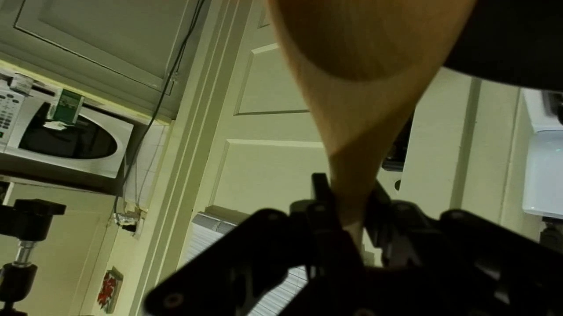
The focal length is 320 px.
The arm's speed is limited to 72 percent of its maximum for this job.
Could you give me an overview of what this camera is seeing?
The view is tilted and shows a kitchen with pale cabinets or doors and a white microwave on the left. In front, black gripper fingers hold a wooden utensil that rises toward the top of the picture. A dark, rounded object is partly in view at the upper right.
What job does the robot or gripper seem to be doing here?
It seems to be holding or moving a wooden kitchen utensil.
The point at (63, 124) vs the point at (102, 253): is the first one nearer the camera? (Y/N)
Y
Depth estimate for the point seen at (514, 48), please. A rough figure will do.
168mm
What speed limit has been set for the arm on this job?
72 percent of maximum
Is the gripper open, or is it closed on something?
Closed on a wooden handle
